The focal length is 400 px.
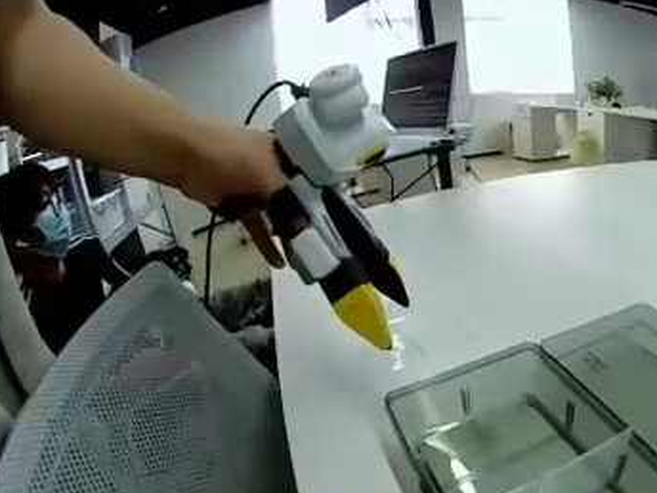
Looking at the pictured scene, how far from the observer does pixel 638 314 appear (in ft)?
0.84

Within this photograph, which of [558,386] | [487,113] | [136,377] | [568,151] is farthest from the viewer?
[487,113]

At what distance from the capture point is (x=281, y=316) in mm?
503

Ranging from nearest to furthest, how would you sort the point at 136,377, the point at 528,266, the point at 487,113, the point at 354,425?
1. the point at 136,377
2. the point at 354,425
3. the point at 528,266
4. the point at 487,113

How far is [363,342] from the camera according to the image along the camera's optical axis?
1.298 feet

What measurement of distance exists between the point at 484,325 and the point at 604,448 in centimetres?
21.5

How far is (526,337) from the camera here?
330 mm

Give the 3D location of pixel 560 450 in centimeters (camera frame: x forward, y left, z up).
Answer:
(20.6, -14.7, -13.2)

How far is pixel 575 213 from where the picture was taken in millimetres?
602

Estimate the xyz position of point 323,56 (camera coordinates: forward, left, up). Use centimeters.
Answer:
(400.3, 20.2, 202.3)

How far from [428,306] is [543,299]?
126 mm

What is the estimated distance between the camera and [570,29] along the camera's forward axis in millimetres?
4064

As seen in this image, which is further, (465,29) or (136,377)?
(465,29)

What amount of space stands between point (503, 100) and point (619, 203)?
4.41 meters

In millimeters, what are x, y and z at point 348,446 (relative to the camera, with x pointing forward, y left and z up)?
(275, -9, -146)

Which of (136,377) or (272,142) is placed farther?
(272,142)

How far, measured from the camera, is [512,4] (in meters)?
4.03

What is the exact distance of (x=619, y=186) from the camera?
0.71 m

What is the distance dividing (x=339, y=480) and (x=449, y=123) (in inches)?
32.03

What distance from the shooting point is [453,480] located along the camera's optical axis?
0.22 m

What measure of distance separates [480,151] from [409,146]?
4130mm

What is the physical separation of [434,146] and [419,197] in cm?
12.5

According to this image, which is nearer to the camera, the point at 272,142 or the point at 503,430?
the point at 503,430
